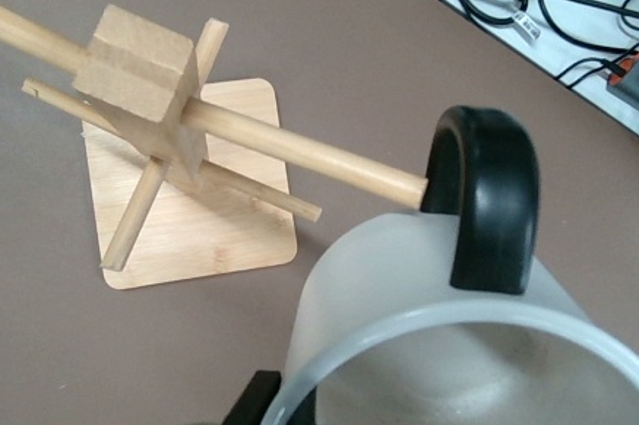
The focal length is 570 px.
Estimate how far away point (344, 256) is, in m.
0.162
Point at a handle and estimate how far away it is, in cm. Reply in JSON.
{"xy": [481, 174], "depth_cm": 11.7}
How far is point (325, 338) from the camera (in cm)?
12.4
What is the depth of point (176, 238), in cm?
47.3
